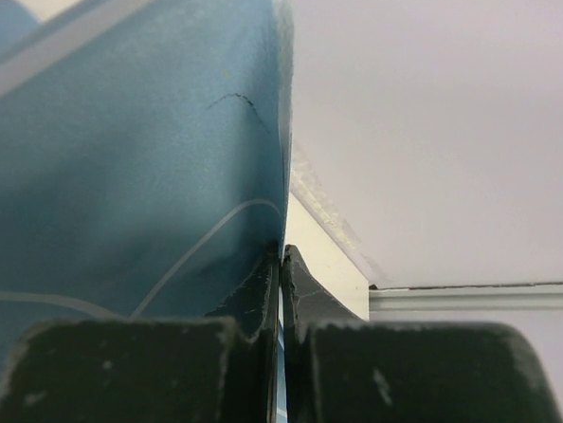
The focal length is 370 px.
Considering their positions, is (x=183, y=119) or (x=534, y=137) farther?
(x=534, y=137)

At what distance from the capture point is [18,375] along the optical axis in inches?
1.25

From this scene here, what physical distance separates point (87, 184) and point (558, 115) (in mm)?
277

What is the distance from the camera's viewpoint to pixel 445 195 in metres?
0.34

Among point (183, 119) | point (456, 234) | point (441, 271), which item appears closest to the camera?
point (183, 119)

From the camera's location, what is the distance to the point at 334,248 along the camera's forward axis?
44.3cm

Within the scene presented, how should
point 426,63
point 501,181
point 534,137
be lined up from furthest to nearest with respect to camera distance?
point 501,181, point 534,137, point 426,63

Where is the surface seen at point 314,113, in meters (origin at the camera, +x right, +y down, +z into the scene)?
(0.022, -0.067, 0.252)

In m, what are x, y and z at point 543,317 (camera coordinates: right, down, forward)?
(0.384, 0.155, 0.534)

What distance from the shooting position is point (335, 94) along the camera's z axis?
234 millimetres

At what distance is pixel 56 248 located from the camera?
0.400 feet

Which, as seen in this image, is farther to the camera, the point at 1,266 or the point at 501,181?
the point at 501,181

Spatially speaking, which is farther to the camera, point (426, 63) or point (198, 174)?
point (426, 63)

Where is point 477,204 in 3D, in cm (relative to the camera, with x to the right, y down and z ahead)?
(18.9, -0.7, 35.2)

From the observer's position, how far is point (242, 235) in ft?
0.49

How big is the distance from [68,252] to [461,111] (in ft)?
0.78

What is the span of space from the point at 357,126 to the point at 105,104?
7.04 inches

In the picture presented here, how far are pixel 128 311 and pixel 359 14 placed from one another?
0.17 m

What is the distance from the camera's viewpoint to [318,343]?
34 mm

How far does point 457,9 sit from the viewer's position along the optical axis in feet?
0.58

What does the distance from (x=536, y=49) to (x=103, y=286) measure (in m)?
0.24

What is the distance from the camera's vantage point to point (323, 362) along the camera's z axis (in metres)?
0.03
